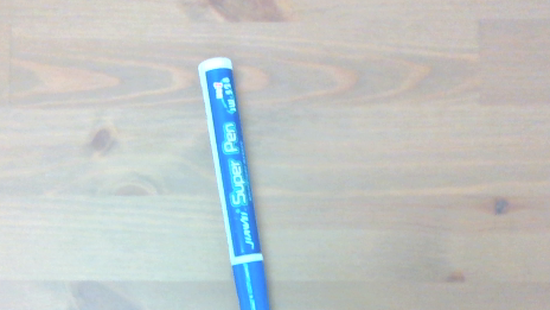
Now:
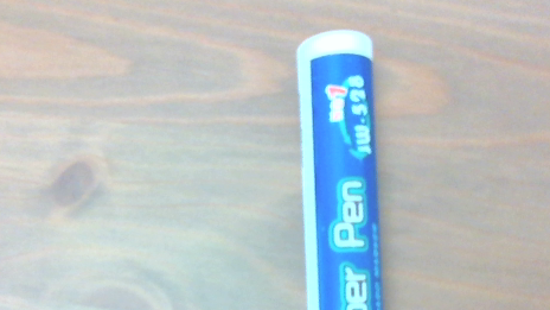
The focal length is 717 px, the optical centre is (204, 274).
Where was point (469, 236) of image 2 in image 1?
[284, 142]
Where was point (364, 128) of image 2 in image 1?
[232, 100]
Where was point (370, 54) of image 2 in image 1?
[231, 67]
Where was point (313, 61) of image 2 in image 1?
[206, 72]
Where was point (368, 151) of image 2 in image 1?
[234, 110]
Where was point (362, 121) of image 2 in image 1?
[230, 97]
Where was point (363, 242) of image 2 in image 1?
[237, 149]
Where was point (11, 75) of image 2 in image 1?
[63, 91]
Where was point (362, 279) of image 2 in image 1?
[238, 165]
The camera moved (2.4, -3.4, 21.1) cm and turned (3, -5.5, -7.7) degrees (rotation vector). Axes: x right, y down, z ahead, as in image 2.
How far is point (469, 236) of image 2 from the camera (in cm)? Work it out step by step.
Same point in image 1: (284, 142)
Lens distortion: small
With the camera's turn undone = (284, 142) rotated by (-3, 5.5, 7.7) degrees = (368, 195)
Disparity in x = 368 - 469 = -101 px
Pixels from centre = 368 - 204 = 164 px
Depth = (focal length · move right - pixels from centre · move ahead) / disparity = (717 · 2.4 - 164 · 21.1) / (-101) = (1720.8 - 3460.4) / (-101) = -1739.6 / (-101) = 17.2 cm
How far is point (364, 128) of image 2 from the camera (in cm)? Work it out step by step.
Same point in image 1: (232, 100)
Lens distortion: small
With the camera's turn undone = (232, 100) rotated by (-3, 5.5, 7.7) degrees = (321, 148)
Disparity in x = 321 - 364 = -43 px
Pixels from centre = 321 - 204 = 117 px
Depth = (focal length · move right - pixels from centre · move ahead) / disparity = (717 · 2.4 - 117 · 21.1) / (-43) = (1720.8 - 2468.7) / (-43) = -747.9 / (-43) = 17.4 cm
